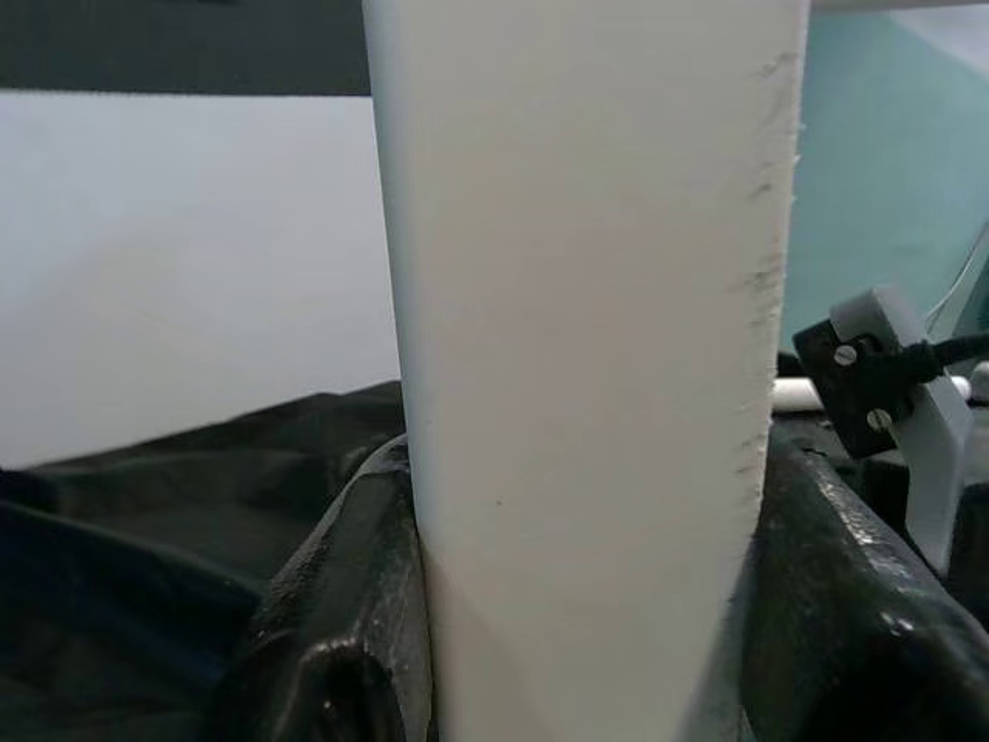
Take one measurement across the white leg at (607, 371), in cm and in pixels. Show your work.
Physical size ≈ 3.8 cm
Endpoints: (404, 371), (771, 371)
Apparent size = 771 - 404 = 367 px
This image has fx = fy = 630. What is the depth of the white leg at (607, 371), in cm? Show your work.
Distance = focal length * physical size / apparent size = 630 * 3.8 / 367 = 6.5 cm
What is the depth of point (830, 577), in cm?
6.1
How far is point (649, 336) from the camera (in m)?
0.065
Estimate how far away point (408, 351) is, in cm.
6.7
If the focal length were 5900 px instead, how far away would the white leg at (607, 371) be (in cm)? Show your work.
Distance = focal length * physical size / apparent size = 5900 * 3.8 / 367 = 61.1 cm
